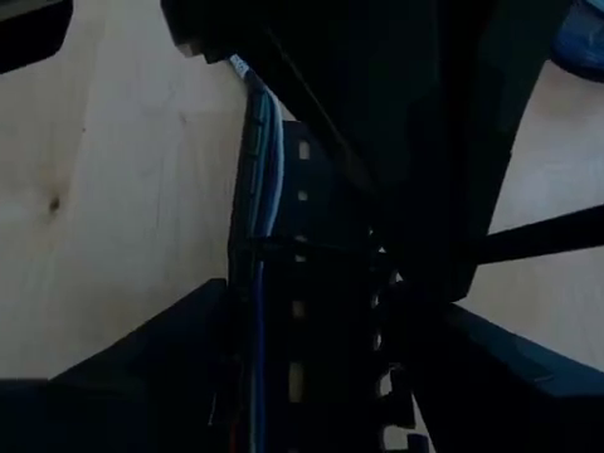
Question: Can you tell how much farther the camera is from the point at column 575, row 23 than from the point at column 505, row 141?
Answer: 0.167 m

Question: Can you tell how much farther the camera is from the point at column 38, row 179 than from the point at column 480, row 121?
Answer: 0.087 m

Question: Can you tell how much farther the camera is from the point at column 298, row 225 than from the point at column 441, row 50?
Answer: 0.039 m

